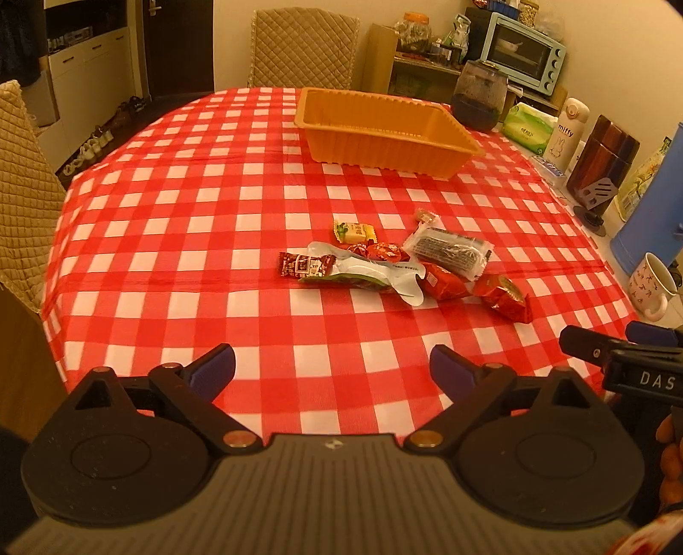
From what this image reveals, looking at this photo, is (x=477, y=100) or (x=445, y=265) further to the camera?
(x=477, y=100)

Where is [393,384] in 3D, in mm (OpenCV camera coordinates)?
(47, 90, 234)

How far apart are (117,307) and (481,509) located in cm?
30.6

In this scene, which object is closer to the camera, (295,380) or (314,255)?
(295,380)

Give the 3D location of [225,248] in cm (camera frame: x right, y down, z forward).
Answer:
(-10.9, -2.2, 31.0)

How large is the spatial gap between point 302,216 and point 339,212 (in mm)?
43

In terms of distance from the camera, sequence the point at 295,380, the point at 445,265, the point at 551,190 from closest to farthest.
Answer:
1. the point at 295,380
2. the point at 445,265
3. the point at 551,190

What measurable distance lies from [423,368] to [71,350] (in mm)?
311

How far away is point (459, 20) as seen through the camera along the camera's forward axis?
1.027 metres

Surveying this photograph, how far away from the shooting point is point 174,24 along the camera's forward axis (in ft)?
6.624

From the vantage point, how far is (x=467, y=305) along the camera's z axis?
29.2 centimetres

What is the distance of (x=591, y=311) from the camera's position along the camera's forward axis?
0.307 m

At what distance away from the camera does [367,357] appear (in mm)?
248

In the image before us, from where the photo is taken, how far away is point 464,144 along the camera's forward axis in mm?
437

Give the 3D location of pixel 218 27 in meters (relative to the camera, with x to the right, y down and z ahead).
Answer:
(-0.524, -1.106, 1.073)

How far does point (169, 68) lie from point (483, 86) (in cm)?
305.8

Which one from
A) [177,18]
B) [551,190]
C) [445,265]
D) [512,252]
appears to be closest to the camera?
[445,265]

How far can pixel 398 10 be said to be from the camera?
108.5cm

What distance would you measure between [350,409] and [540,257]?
1.065 feet

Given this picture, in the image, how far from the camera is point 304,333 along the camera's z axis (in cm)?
25.6

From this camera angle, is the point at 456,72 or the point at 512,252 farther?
the point at 456,72

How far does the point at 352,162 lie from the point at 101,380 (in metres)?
0.412

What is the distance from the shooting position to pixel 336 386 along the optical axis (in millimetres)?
229
